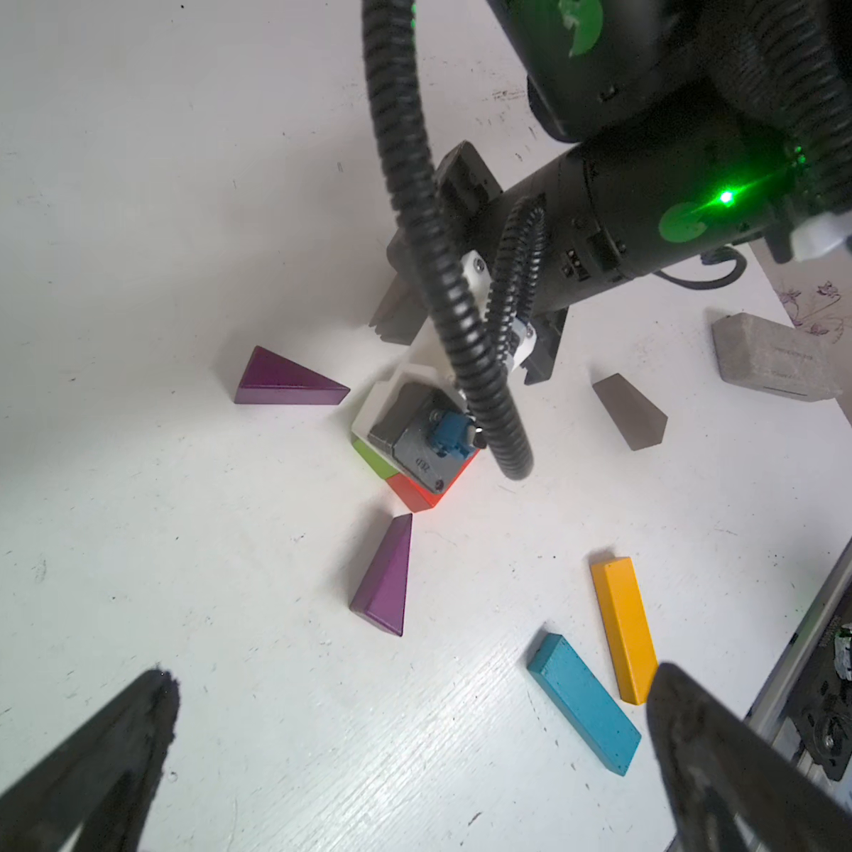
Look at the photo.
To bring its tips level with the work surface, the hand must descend 19.2 cm.
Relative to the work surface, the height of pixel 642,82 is 21.6 cm.
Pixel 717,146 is 21.9 cm above the work surface.
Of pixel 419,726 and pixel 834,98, pixel 834,98 is higher.
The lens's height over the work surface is 28.9 cm.
